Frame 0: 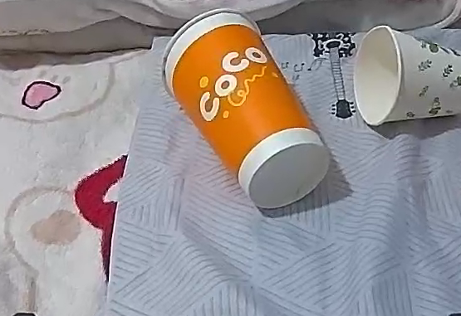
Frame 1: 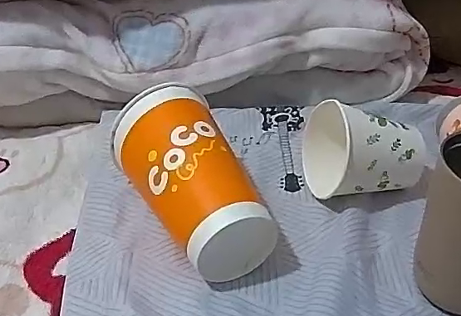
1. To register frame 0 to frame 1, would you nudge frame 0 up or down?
Down
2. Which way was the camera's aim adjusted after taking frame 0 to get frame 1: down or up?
Up
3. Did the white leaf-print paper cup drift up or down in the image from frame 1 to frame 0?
Up
